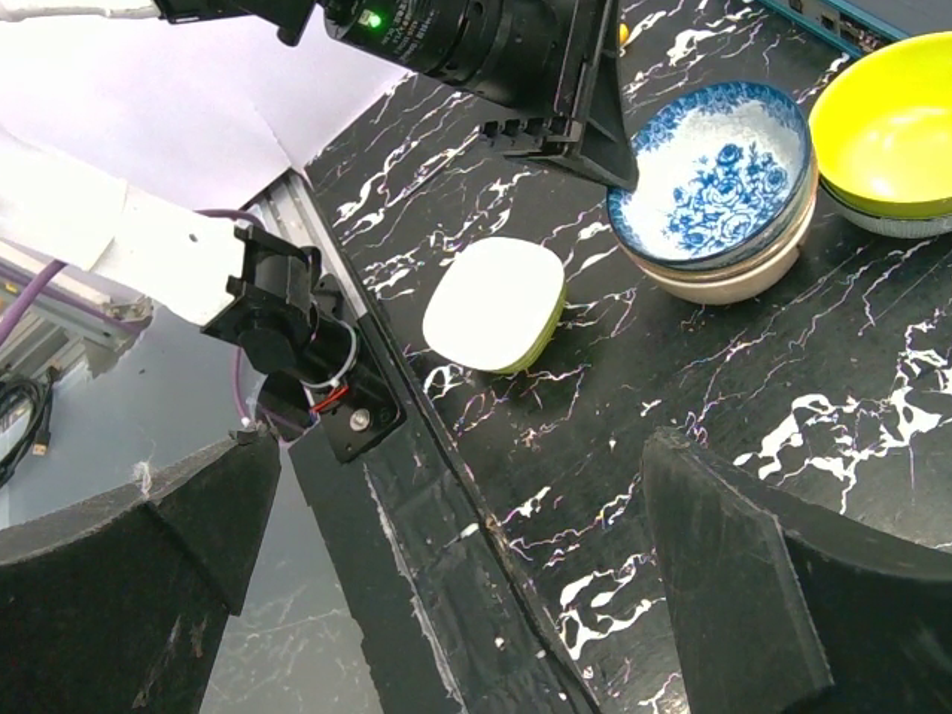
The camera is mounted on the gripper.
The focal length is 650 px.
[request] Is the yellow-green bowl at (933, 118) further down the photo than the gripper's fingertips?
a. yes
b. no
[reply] b. no
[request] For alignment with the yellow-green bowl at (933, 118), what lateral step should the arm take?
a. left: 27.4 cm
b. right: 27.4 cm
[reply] b. right: 27.4 cm
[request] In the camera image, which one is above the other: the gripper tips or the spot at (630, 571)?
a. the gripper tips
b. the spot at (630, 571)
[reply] a. the gripper tips
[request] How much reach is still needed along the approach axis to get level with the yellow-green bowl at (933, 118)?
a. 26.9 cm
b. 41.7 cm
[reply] a. 26.9 cm
